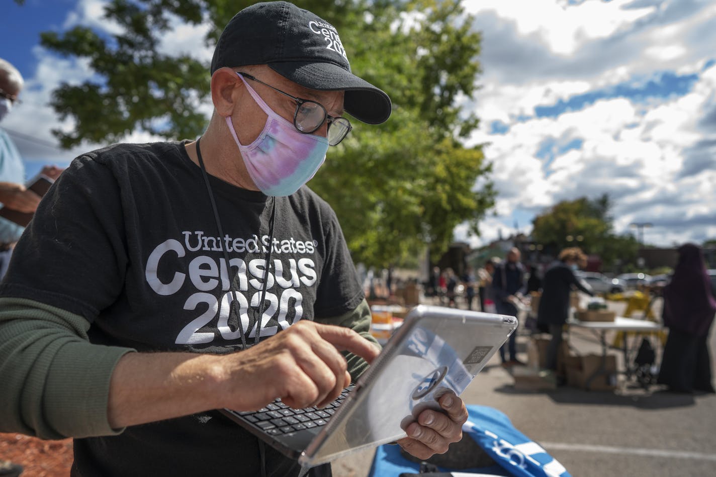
Is the tablet keyboard more remote from the camera than the white face mask @ [280, 153]? -> no
is the camera less than 500 millimetres away from the eyeglasses @ [312, 116] -> no
How far into the scene is the spot at [148, 326], counting from the camera? A rough figure will do. Write numbers in words. -> seven hundred eighty-nine millimetres
Report the depth value at the black lanyard cord. A rough figure will do. Write numbers in words. -> eight hundred sixty-nine millimetres
